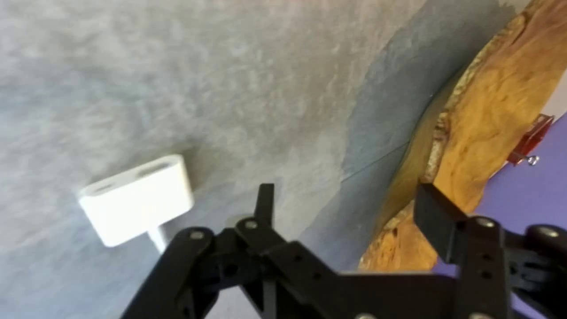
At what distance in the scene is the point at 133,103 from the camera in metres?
0.12

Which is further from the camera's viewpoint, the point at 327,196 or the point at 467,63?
the point at 467,63

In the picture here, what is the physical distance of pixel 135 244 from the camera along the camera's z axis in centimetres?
14.9

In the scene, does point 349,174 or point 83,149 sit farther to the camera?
point 349,174

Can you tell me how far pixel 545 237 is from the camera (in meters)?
0.11

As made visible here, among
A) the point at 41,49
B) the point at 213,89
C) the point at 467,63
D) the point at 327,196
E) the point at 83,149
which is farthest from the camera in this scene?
the point at 467,63

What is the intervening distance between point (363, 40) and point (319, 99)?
0.04m

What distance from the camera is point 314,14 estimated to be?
14.6cm

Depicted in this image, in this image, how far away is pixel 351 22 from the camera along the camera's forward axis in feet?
0.54

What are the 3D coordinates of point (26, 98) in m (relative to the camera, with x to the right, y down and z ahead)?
(-0.075, -0.018, 0.094)

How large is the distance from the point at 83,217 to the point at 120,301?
59 millimetres

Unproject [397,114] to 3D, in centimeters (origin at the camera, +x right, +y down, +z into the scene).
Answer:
(8.5, -3.5, 24.6)

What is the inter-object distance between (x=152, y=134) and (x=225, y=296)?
141 mm

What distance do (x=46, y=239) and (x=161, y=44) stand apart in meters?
0.08

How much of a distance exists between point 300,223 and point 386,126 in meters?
0.10

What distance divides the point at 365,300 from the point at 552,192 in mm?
613

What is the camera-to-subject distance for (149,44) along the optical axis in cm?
10.8

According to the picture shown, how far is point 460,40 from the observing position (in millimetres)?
248

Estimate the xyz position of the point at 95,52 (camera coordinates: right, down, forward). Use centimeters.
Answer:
(-5.8, -3.3, 9.9)

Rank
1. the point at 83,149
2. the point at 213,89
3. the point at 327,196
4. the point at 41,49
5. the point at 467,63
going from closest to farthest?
the point at 41,49 < the point at 83,149 < the point at 213,89 < the point at 327,196 < the point at 467,63

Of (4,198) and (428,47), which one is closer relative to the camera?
(4,198)

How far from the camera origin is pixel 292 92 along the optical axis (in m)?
0.16

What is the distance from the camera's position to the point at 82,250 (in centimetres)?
13.3
